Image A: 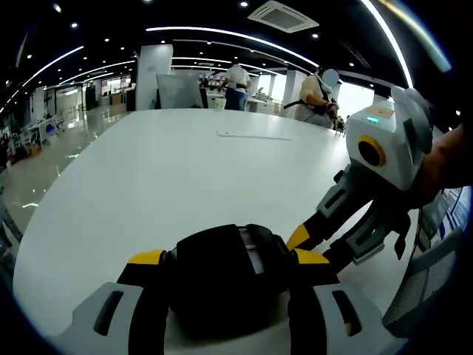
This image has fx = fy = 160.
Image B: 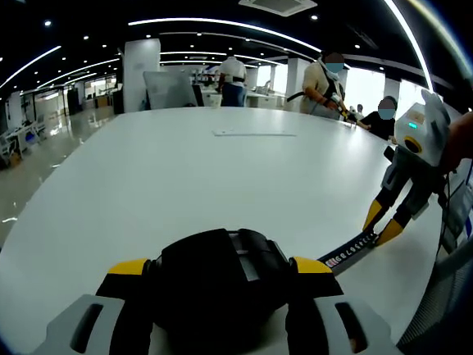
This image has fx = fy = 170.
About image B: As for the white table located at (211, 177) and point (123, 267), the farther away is the white table located at (211, 177).
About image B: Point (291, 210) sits twenty-four centimetres from the camera.
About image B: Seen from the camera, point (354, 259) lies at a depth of fifteen centimetres.
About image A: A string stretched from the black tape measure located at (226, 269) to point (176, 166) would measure twenty-seven centimetres.
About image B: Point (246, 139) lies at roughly fifty-one centimetres from the camera.
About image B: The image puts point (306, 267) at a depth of eight centimetres.
